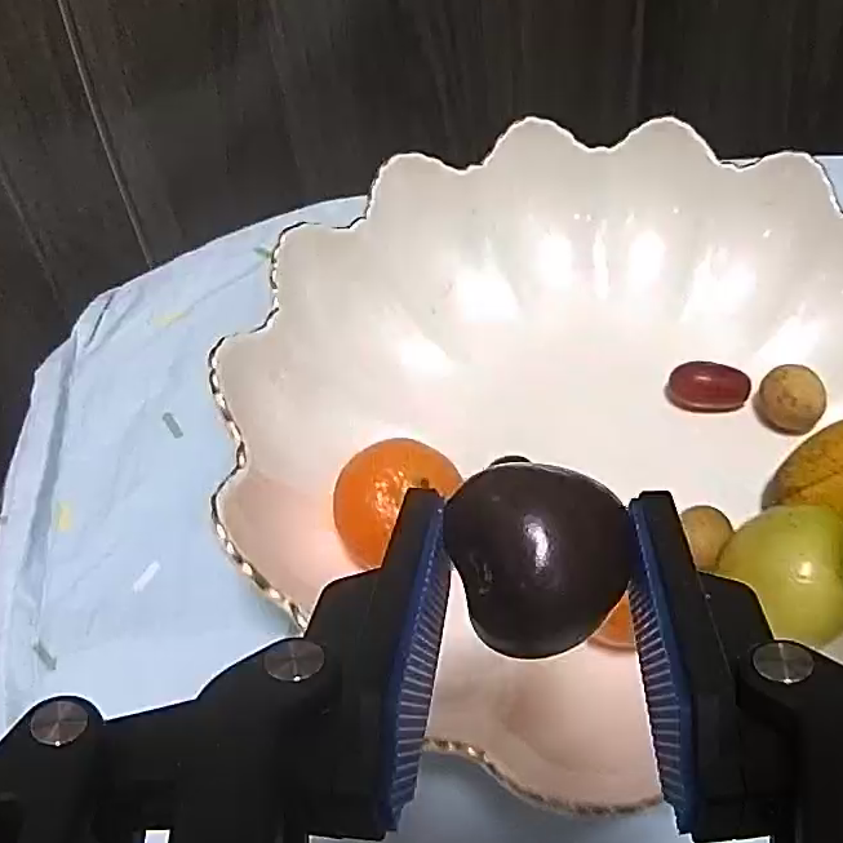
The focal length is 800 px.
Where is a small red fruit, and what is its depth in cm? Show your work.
Pixel: (709, 387)
Opposite edges: (665, 387), (750, 387)
Size in the image = 750 - 665 = 85 px
Actual size: about 3.4 cm
Distance = focal length * actual size / size in the image = 800 * 3.4 / 85 = 32.0 cm
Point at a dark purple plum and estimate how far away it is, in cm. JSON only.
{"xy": [537, 559], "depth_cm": 10.2}
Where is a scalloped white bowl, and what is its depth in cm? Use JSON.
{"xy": [612, 262], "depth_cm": 34.8}
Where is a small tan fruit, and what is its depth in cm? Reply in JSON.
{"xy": [793, 398], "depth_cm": 28.9}
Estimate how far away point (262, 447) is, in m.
0.240
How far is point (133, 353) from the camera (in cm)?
33.1
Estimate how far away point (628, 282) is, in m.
0.348
